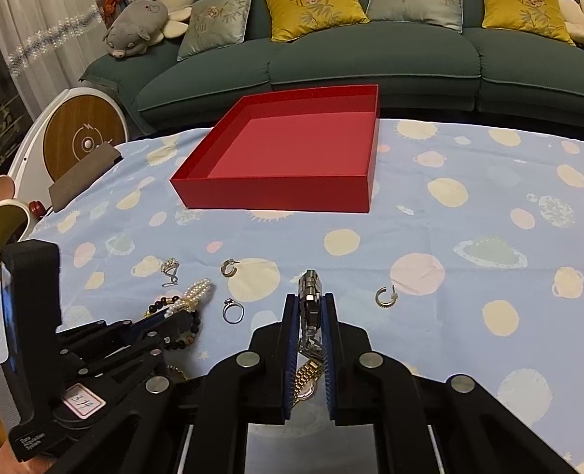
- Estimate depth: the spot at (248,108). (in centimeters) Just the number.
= 49.1
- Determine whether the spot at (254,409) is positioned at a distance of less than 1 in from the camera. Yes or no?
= No
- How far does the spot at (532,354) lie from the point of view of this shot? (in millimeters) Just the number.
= 157
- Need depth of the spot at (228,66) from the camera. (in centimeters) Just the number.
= 96.5
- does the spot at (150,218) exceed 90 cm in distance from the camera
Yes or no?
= No
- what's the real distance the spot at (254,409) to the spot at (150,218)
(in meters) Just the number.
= 0.382
